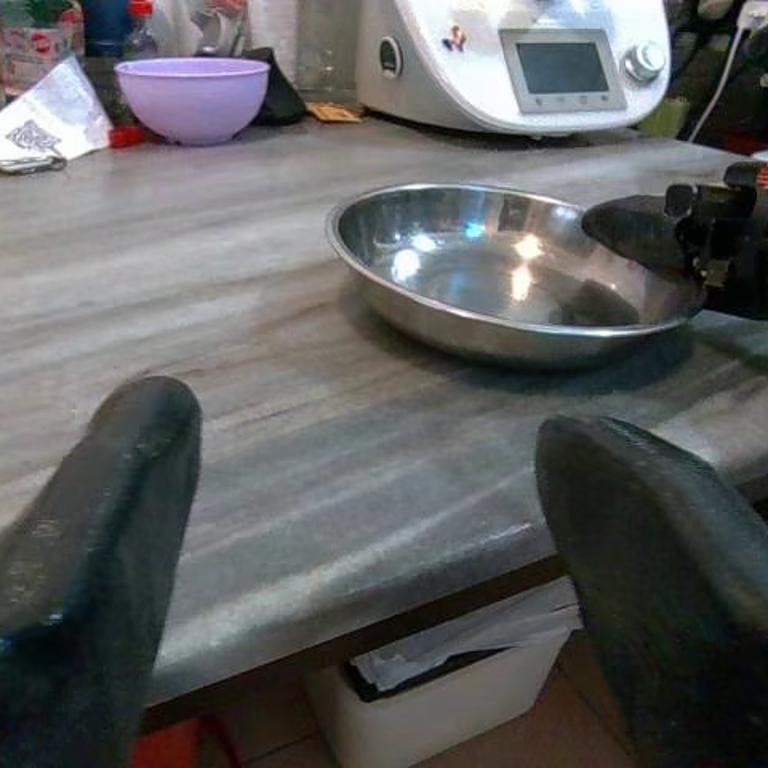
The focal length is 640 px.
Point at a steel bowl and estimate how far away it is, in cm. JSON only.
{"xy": [490, 272], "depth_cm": 31.6}
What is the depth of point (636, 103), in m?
0.603
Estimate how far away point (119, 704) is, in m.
0.065
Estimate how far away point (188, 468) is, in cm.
9.2
